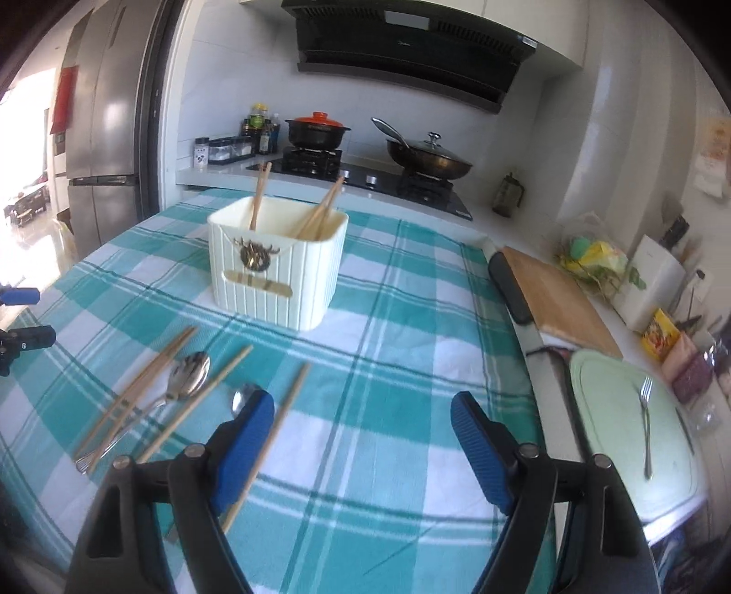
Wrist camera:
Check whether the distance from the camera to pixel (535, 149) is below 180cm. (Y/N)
Y
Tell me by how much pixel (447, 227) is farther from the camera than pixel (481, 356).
32.7cm
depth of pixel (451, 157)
76.5cm
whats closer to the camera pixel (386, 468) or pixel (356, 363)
Pixel (386, 468)
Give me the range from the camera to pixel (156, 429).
20.1cm
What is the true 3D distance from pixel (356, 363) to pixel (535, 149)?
115.8cm
